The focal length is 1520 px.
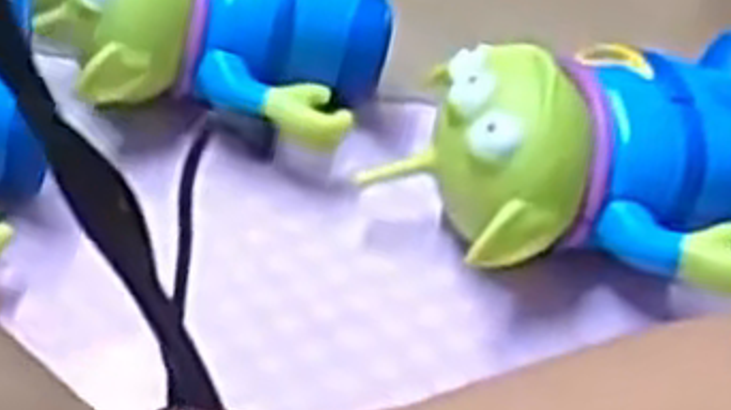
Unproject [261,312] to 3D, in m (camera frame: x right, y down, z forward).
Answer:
(-0.039, 0.040, 0.565)

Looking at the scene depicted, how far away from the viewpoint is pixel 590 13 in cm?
74.1

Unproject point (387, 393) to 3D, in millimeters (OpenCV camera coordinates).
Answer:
(8, 68, 543)

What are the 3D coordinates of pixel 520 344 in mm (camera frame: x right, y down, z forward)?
(58, 52, 572)

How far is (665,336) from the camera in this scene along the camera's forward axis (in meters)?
0.320

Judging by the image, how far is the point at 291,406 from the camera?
53.8cm

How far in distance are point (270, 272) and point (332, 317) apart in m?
0.034

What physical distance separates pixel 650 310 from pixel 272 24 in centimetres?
19.0

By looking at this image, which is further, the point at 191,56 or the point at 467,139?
the point at 191,56

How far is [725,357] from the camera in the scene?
12.41 inches

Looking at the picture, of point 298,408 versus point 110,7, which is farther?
point 110,7

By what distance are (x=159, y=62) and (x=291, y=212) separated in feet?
0.270

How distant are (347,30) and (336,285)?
0.113m

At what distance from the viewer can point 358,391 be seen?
54.4cm

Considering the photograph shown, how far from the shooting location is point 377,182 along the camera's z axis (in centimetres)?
60.1

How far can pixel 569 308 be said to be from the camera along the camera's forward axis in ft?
1.924

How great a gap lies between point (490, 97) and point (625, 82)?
57mm

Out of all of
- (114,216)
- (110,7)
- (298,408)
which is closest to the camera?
(114,216)

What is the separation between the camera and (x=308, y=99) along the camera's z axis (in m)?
0.606

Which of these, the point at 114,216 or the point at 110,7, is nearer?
the point at 114,216

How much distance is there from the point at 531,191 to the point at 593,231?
32mm

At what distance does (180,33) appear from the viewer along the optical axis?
617 millimetres

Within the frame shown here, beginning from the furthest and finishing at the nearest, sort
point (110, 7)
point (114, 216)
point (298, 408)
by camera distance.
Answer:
point (110, 7)
point (298, 408)
point (114, 216)
